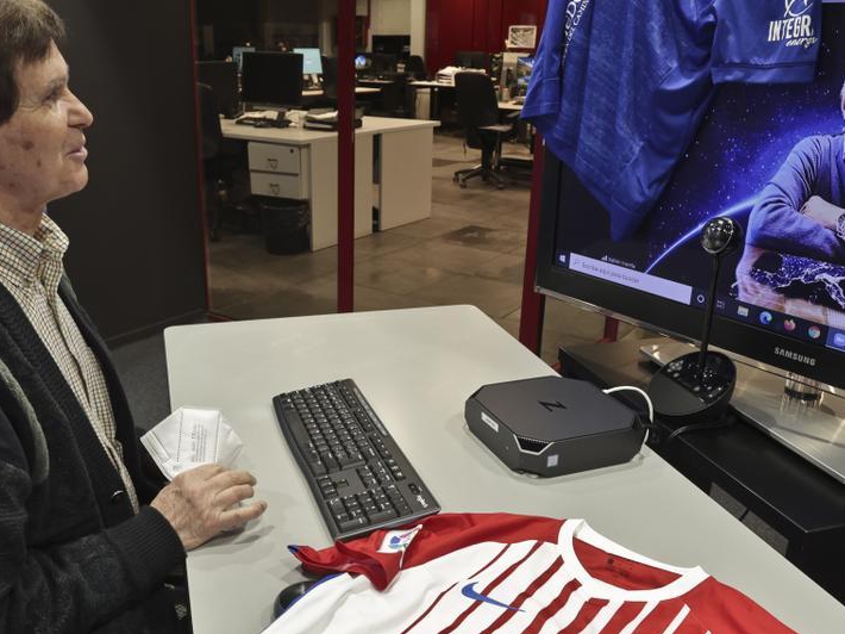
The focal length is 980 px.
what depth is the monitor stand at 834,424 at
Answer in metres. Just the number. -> 1.47
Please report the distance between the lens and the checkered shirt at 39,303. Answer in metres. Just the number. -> 1.28
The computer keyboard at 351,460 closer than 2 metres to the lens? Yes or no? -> yes
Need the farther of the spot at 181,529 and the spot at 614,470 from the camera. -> spot at 614,470
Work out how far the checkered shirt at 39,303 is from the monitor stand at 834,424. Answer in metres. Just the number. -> 1.16
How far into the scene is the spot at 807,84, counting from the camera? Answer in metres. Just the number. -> 1.40
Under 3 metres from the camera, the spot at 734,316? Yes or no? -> yes
